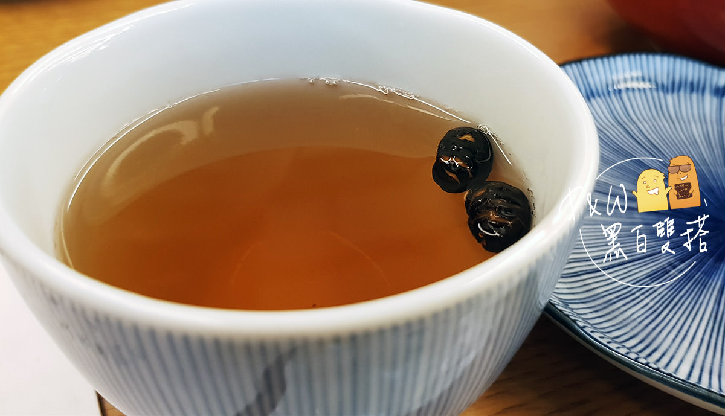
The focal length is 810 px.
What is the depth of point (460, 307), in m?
0.080
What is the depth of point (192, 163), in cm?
13.3
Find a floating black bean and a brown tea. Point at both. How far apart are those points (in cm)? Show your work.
Floating black bean: at (497, 214), depth: about 11.3 cm
Brown tea: at (272, 198), depth: about 12.6 cm
Offset in the image plane: about 3.3 cm
Depth offset = 12.6 - 11.3 = 1.3 cm
Distance = sqrt(offset in the image plane^2 + depth offset^2) = sqrt(3.3^2 + 1.3^2) = 3.5 cm
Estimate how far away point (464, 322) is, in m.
0.082
